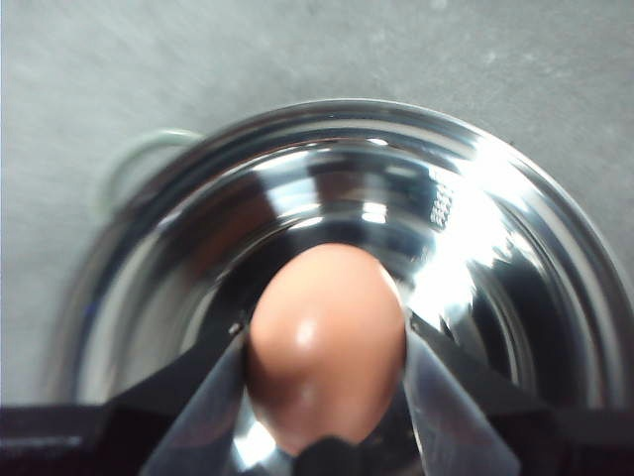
the egg depth estimate: 10 centimeters
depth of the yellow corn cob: Not found
depth of pixel x=533, y=375: 20 centimeters
